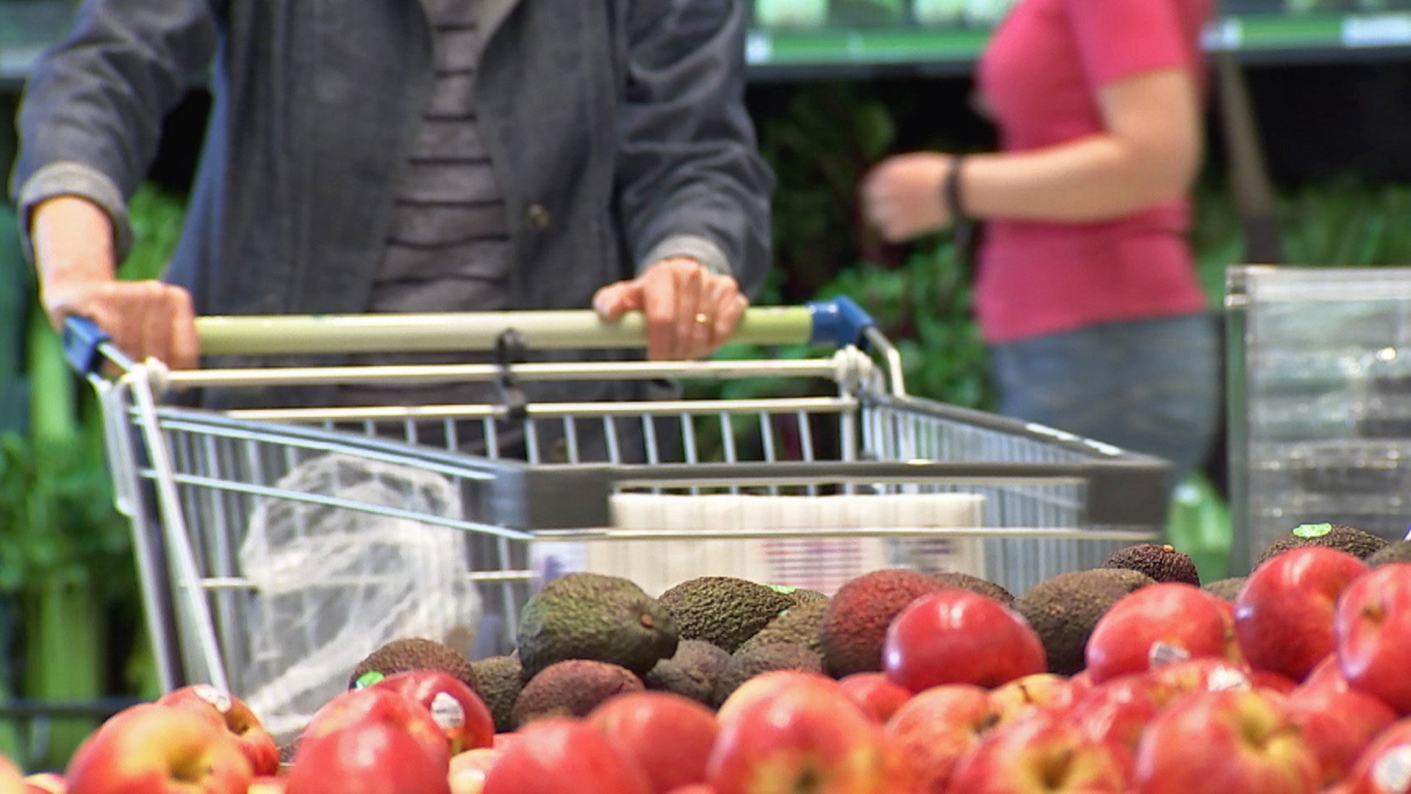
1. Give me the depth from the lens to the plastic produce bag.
1.88 m.
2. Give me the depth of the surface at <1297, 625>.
1.43 m.
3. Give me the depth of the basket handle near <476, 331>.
2.14 m.
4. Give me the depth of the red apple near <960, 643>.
1.43 m.
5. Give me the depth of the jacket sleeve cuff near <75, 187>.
2.15 m.
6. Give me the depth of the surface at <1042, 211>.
2.70 m.
